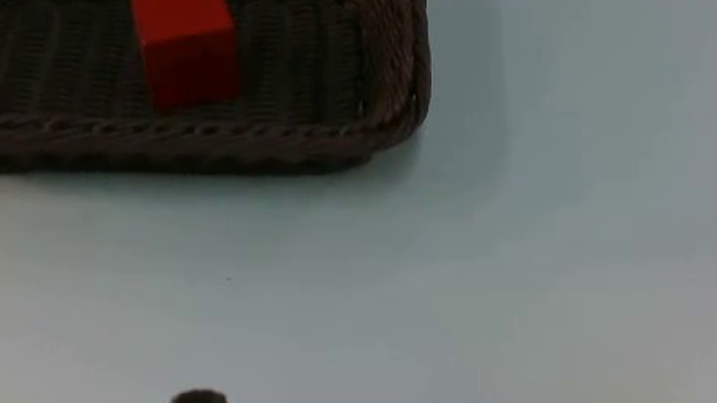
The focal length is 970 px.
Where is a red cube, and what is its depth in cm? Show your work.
Pixel: (183, 18)
Opposite edges: (141, 48), (233, 33)
Size in the image = sqrt((233 - 141)**2 + (48 - 33)**2) = 93 px
True size ~ 4.8 cm
Depth = focal length * true size / size in the image = 970 * 4.8 / 93 = 50.1 cm
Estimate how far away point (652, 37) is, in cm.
56.9
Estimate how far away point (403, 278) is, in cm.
46.8
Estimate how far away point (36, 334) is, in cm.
46.0
